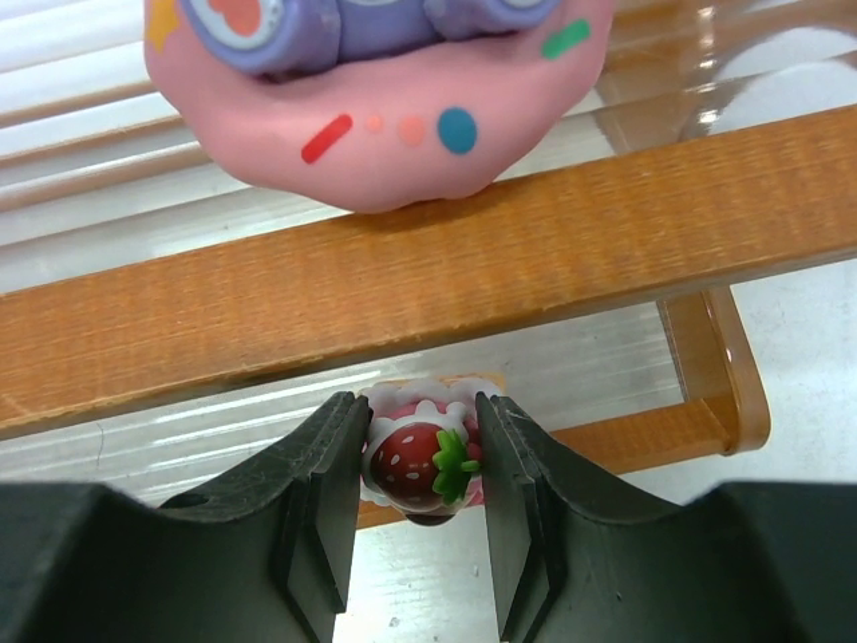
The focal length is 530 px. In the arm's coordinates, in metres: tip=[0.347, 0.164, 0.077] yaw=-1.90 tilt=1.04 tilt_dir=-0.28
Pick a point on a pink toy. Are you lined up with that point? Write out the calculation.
Pink toy: at (382, 134)
Where the gripper would land, going straight down: (415, 386)
Error right in the image ≈ 0.005 m (measured parallel to the ground, though from here the point appears left of the landing spot)
Error up in the image ≈ 0.024 m
Image right, in the arm's axes = (cos(yaw), sin(yaw)) = (cos(-1.90), sin(-1.90)) = (-0.323, -0.946)
Image up, in the arm's axes = (-sin(yaw), cos(yaw)) = (0.946, -0.323)
Move = error right * image right + error up * image up = 0.005 * (-0.323, -0.946) + 0.024 * (0.946, -0.323) = (0.021, -0.012) m
Target = tip + move = (0.347, 0.164) + (0.021, -0.012) = (0.368, 0.152) m
Distance to move = sqrt(0.021^2 + (-0.012)^2) = 0.024 m
Lined up (within 0.02 m)? 0.024 >= 0.02, so no
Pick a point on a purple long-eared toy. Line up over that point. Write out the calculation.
Purple long-eared toy: at (284, 36)
Where the gripper would land, going straight down: (415, 386)
Error right in the image ≈ -0.005 m
Error up in the image ≈ 0.031 m
Image right, in the arm's axes = (cos(yaw), sin(yaw)) = (cos(-1.90), sin(-1.90)) = (-0.323, -0.946)
Image up, in the arm's axes = (-sin(yaw), cos(yaw)) = (0.946, -0.323)
Move = error right * image right + error up * image up = -0.005 * (-0.323, -0.946) + 0.031 * (0.946, -0.323) = (0.031, -0.005) m
Target = tip + move = (0.347, 0.164) + (0.031, -0.005) = (0.378, 0.159) m
Distance to move = sqrt(0.031^2 + (-0.005)^2) = 0.031 m
Lined up already (within 0.02 m)? 0.031 >= 0.02, so no
